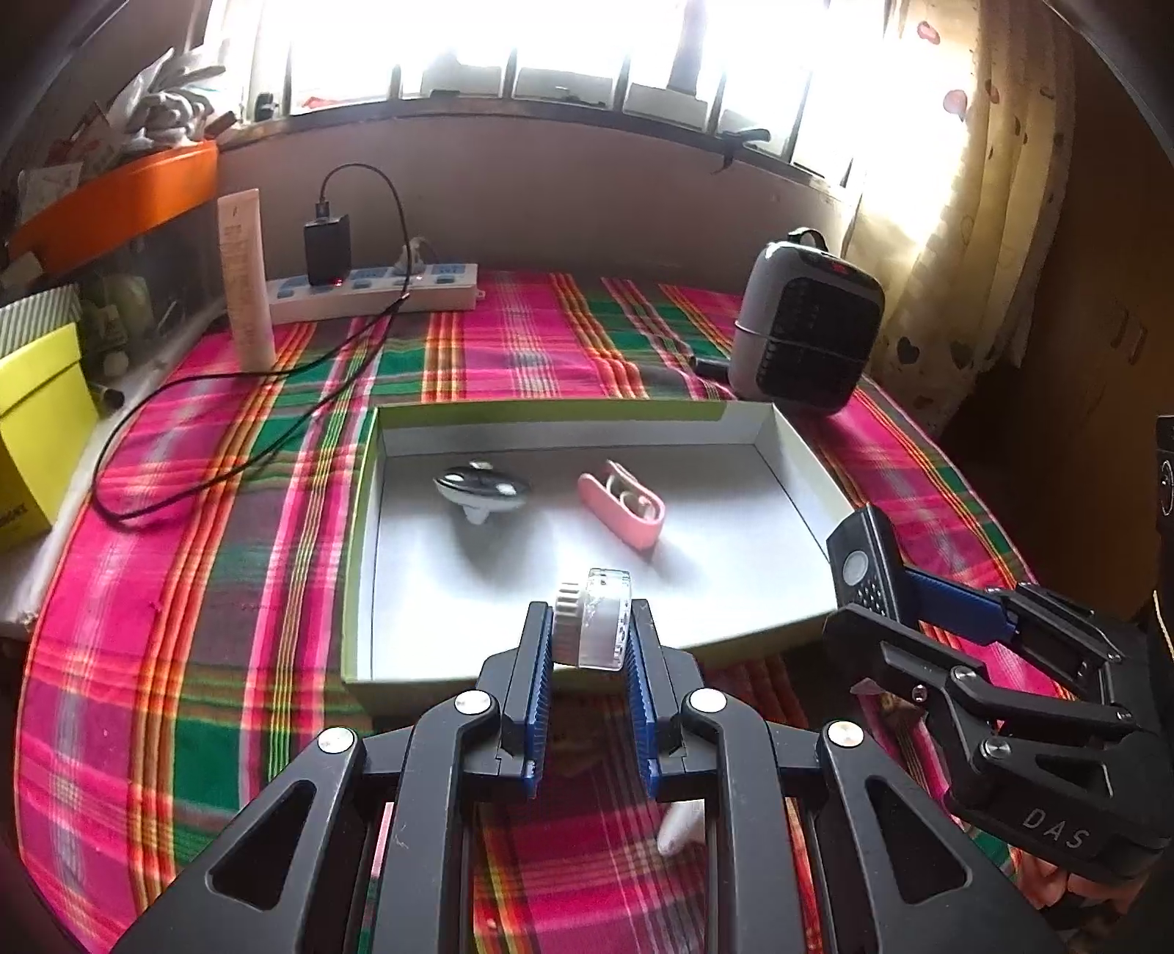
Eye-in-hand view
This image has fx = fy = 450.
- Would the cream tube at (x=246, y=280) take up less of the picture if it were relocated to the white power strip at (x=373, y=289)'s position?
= yes
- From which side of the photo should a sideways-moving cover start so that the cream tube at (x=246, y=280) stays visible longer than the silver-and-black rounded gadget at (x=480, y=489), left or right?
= right
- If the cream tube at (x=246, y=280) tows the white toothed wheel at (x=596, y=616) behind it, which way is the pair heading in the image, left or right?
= left
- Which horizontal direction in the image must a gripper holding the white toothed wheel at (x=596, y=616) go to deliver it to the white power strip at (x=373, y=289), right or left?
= left
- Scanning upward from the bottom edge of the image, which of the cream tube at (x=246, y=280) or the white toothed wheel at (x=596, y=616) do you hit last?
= the cream tube
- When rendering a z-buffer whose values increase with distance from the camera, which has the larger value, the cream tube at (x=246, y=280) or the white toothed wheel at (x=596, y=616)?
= the cream tube
